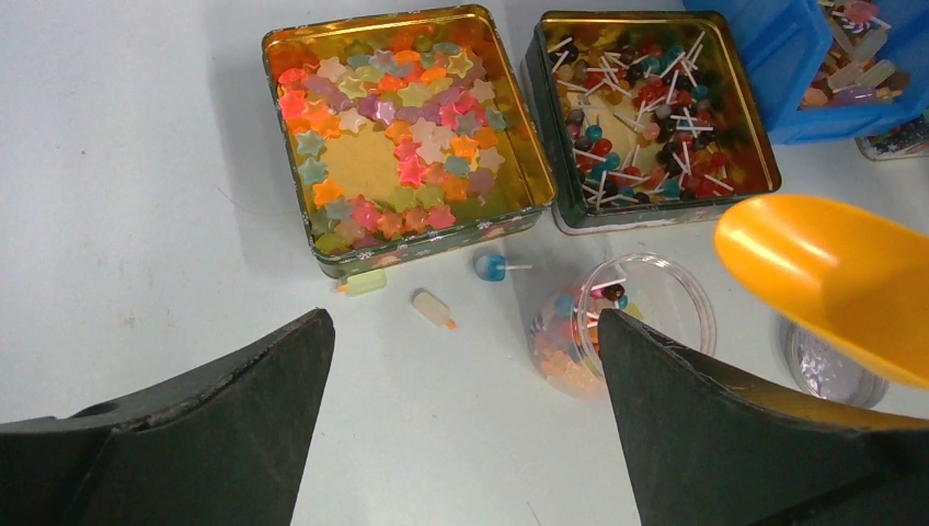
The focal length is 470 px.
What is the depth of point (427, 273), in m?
0.350
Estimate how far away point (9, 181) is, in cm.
31.7
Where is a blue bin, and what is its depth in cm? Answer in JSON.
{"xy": [779, 27], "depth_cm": 35.8}
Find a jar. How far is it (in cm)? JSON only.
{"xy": [663, 298], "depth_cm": 37.8}
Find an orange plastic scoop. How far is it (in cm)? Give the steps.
Position in the image: (830, 262)
Edges: (813, 330), (863, 211)
Size in pixels = sqrt((863 - 813)^2 + (330 - 211)^2) = 129 px
Actual size: about 5.5 cm
Distance = focal length * actual size / size in pixels = 470 * 5.5 / 129 = 20.0 cm
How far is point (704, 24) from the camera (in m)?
0.408
